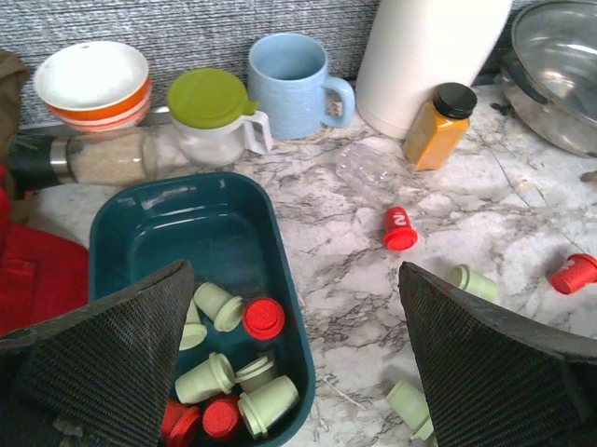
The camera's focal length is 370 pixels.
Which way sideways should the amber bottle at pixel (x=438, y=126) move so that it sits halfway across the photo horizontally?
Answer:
left
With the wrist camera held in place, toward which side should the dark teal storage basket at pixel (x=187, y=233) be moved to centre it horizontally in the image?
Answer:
right
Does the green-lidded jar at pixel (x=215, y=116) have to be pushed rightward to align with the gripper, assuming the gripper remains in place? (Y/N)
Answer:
Y
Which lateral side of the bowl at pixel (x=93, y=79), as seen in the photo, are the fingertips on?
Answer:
right
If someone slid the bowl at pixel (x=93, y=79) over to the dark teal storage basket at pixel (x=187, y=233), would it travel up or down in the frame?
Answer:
down
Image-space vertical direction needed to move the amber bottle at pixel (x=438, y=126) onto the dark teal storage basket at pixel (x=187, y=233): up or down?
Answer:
down
